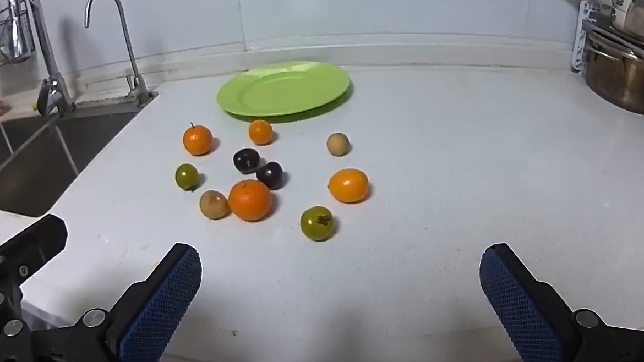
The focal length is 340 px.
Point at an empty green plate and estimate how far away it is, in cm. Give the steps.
Pixel: (284, 88)
Endpoints: (217, 96), (349, 82)
Size in the image = sqrt((349 - 217)**2 + (96 - 82)**2) = 133 px
Actual size ~ 21.8 cm
Distance = focal length * actual size / size in the image = 340 * 21.8 / 133 = 55.7 cm
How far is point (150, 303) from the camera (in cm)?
7.2
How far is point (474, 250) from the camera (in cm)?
26.4
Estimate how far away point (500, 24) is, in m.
0.602
